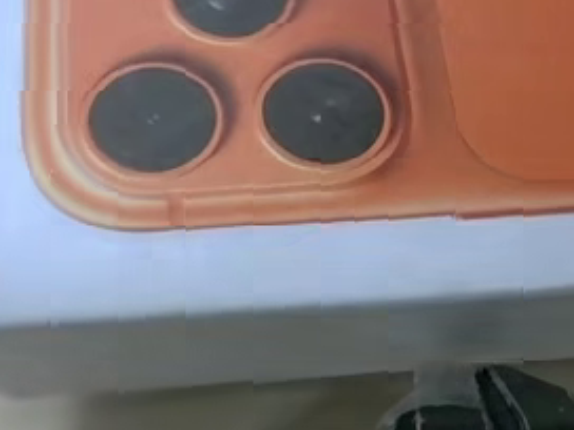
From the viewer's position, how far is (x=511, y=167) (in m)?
0.09

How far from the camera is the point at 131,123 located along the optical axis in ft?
0.31

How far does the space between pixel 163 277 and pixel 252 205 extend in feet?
0.04

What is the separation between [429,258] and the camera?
0.278 ft

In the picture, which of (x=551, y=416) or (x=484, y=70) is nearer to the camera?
(x=551, y=416)

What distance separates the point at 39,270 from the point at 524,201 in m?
0.05

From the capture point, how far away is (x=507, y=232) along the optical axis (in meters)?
0.09

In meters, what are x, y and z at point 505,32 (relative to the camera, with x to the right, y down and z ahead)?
(0.026, -0.021, 0.099)

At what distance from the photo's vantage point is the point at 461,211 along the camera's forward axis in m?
0.09

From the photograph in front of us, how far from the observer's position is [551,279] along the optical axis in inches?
3.26

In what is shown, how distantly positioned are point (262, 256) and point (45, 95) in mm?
30

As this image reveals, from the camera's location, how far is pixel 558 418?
0.229ft

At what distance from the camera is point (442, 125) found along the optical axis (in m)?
0.09

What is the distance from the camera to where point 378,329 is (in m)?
0.09

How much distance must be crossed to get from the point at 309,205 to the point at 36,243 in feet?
0.09

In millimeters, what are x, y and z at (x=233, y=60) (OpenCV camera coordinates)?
(-6, -17, 97)

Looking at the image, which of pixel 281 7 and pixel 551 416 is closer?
pixel 551 416

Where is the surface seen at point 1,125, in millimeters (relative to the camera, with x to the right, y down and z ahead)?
(-30, -9, 93)

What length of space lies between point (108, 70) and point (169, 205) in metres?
0.02
